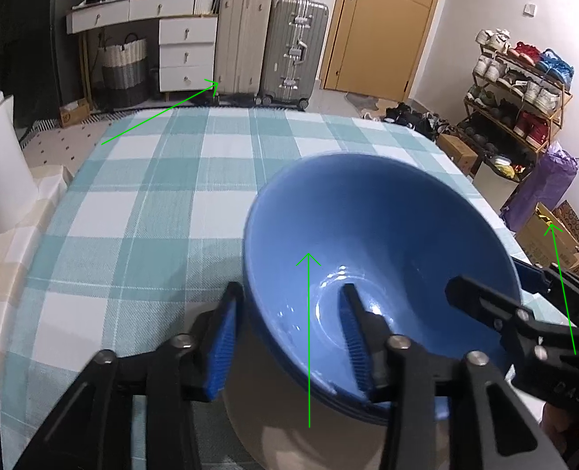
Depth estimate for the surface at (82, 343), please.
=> 7.6 inches
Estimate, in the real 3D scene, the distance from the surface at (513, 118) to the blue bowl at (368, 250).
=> 81.4 inches
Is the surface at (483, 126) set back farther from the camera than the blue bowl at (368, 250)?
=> yes
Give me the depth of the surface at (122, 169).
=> 14.8 inches
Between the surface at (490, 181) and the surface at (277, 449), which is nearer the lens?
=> the surface at (277, 449)
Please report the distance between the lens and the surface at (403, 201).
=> 8.5 inches
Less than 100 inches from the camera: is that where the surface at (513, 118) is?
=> yes
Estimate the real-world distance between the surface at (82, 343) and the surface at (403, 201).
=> 13.1 inches
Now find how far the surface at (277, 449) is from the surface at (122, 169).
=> 17.1 inches
